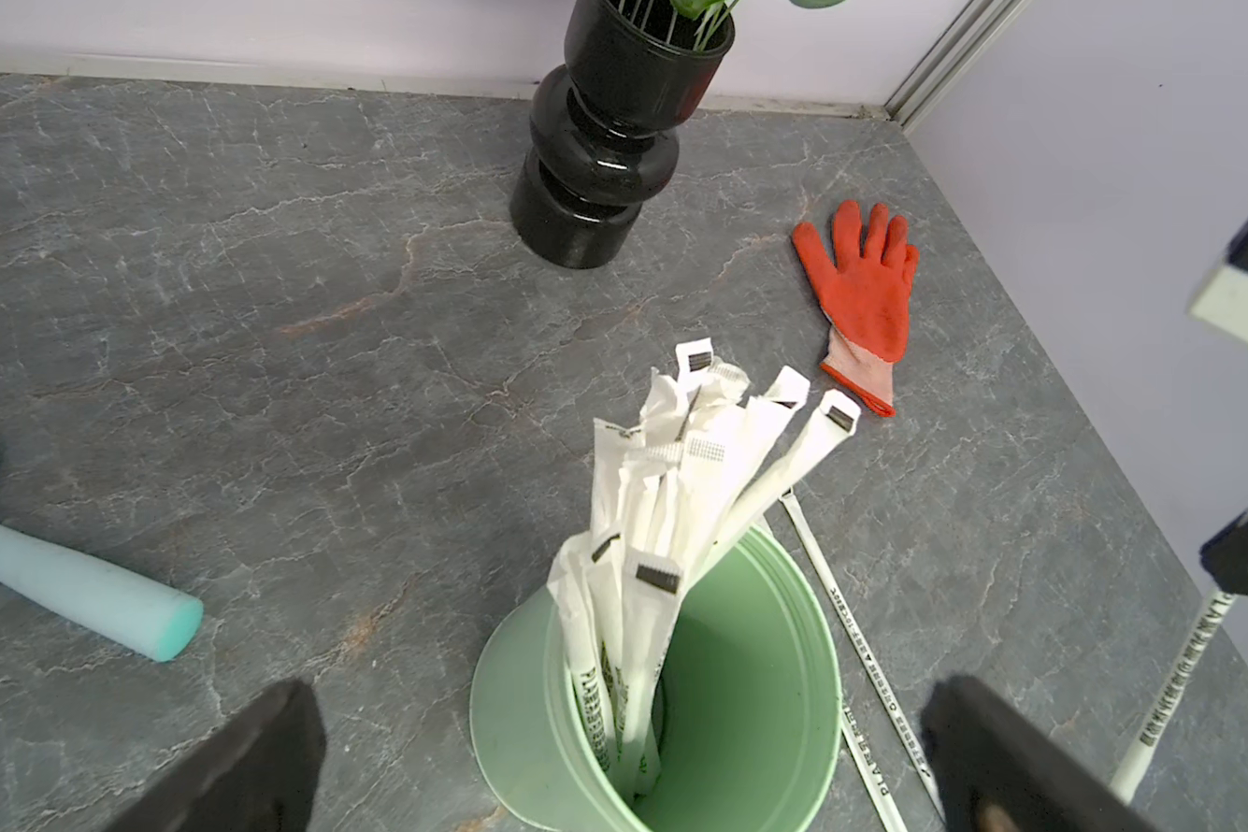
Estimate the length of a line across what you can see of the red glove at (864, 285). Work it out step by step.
True size ≈ 20.5 cm
Endpoints: (845, 202), (894, 412)
Apparent size = √((894 − 845)² + (412 − 202)²) = 216 px
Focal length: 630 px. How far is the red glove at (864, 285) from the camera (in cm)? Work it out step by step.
Depth = focal length × true size / apparent size = 630 × 20.5 / 216 = 59.8 cm
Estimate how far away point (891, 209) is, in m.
0.671
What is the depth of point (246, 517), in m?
0.318
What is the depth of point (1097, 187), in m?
0.634
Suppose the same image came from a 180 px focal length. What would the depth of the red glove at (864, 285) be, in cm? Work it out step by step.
Depth = focal length × true size / apparent size = 180 × 20.5 / 216 = 17.1 cm
